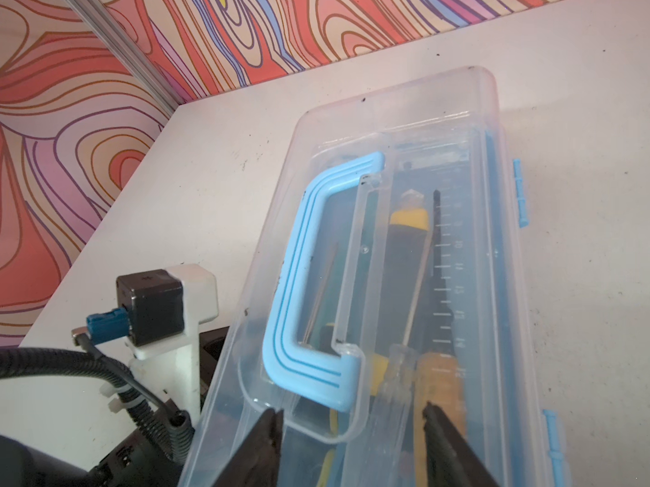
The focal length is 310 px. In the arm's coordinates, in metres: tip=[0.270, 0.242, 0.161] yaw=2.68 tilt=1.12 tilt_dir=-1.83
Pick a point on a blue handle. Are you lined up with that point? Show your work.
Blue handle: pixel (316, 374)
Spot straight below the gripper: (427, 451)
Gap right in the picture ≈ -0.033 m
Gap up in the picture ≈ 0.027 m
Picture right, in the arm's axes = (cos(yaw), sin(yaw)) = (cos(2.68), sin(2.68)) = (-0.895, 0.445)
Picture up, in the arm's axes = (-sin(yaw), cos(yaw)) = (-0.445, -0.895)
Move = gap right × picture right + gap up × picture up = -0.033 × (-0.895, 0.445) + 0.027 × (-0.445, -0.895) = (0.018, -0.039) m
New position = tip + move = (0.270, 0.242) + (0.018, -0.039) = (0.288, 0.203) m
Distance to move = √(0.018² + (-0.039)²) = 0.043 m
Lined up (within 0.02 m)? 0.043 ≥ 0.02, so no
